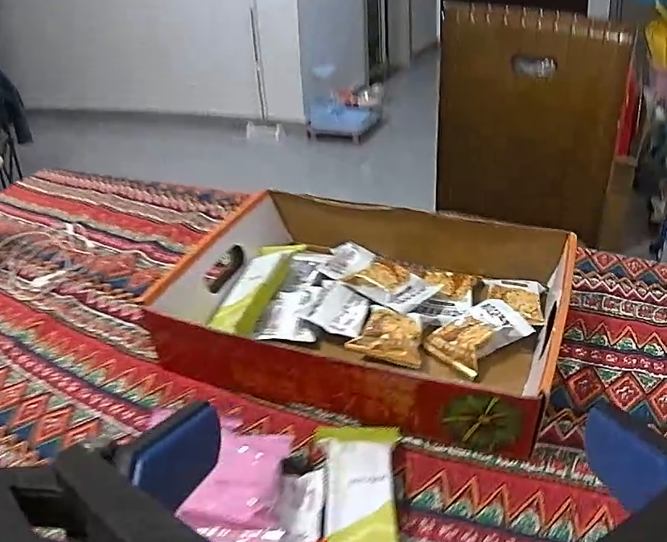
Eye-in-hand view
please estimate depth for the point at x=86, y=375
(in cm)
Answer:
about 52.4 centimeters
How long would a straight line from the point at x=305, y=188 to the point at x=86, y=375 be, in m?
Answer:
about 2.109 meters
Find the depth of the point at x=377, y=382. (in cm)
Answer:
about 41.4 centimeters
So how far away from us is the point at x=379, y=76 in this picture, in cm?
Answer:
about 388.7 centimeters
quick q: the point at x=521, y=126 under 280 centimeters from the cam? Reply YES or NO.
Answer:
YES
